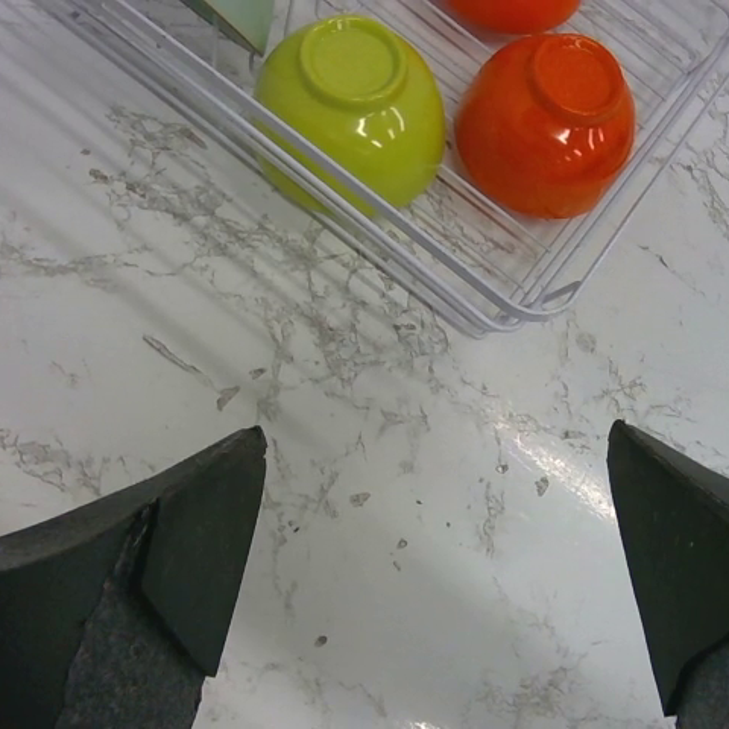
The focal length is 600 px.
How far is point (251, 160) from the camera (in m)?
0.363
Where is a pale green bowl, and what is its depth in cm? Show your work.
Position in the image: (343, 79)
Edge pixels: (288, 38), (440, 156)
Size in the image = √((440 − 288)² + (156 − 38)²) = 192 px
Real size ≈ 9.7 cm
Distance = focal length × real size / size in the image = 600 × 9.7 / 192 = 30.3 cm
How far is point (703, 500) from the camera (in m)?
0.095
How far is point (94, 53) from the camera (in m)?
0.364
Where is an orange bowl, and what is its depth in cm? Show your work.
Position in the image: (545, 117)
Edge pixels: (496, 201), (601, 45)
Size in the image = √((601 − 496)² + (201 − 45)²) = 188 px
Real size ≈ 10.1 cm
Distance = focal length × real size / size in the image = 600 × 10.1 / 188 = 32.2 cm
